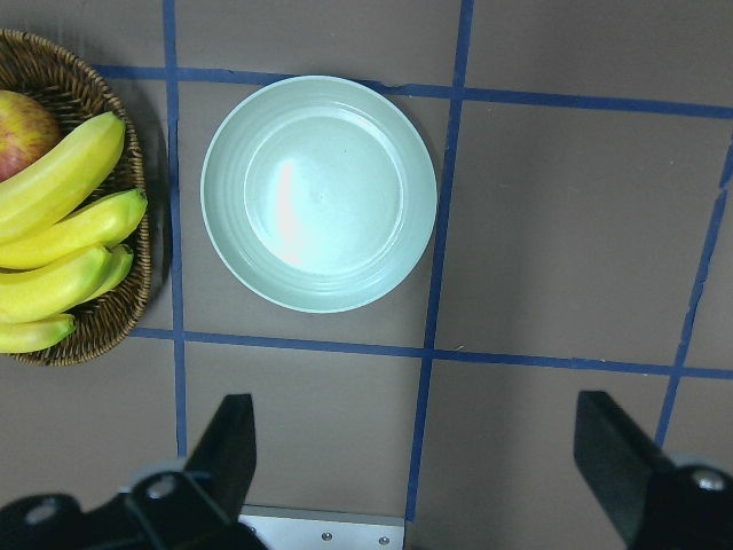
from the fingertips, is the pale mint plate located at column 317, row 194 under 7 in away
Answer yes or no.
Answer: No
